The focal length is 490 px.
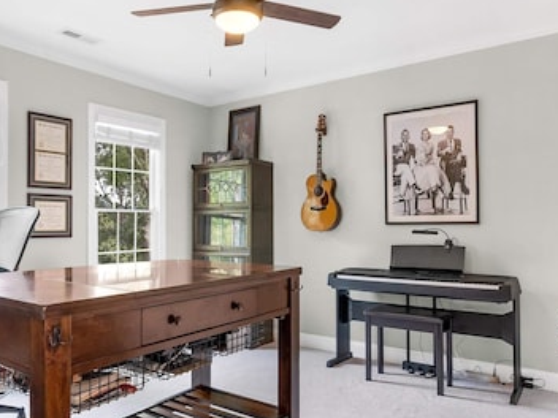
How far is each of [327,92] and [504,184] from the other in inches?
67.6

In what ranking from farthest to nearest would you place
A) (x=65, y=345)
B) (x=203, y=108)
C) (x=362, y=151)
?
(x=203, y=108) → (x=362, y=151) → (x=65, y=345)

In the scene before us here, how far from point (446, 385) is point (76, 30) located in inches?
147

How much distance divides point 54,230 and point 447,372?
3.27 metres

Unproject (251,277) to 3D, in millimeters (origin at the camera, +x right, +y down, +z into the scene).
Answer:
(-120, 283, 1977)

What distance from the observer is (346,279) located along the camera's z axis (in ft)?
12.9

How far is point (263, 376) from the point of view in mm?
3706

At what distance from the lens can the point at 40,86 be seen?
12.4 feet

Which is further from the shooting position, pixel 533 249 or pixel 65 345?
pixel 533 249

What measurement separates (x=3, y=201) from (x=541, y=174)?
395cm

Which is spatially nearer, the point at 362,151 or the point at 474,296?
the point at 474,296

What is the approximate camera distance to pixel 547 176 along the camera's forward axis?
3.77 metres

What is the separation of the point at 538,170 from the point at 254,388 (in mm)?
2588

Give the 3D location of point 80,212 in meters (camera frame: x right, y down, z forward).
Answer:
(-1.72, 0.04, 4.04)

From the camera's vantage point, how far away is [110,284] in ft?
5.20

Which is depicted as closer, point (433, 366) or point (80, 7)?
point (80, 7)

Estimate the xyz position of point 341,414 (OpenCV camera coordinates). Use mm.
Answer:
(372, 1262, 3004)

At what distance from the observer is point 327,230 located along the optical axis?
4633 millimetres

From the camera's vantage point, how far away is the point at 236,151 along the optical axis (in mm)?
5139

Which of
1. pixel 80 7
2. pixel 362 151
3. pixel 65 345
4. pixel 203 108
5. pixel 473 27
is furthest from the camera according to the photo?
pixel 203 108

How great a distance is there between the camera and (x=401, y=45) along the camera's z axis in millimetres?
4043

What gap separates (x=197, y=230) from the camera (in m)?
5.09

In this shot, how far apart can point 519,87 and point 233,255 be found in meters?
2.74
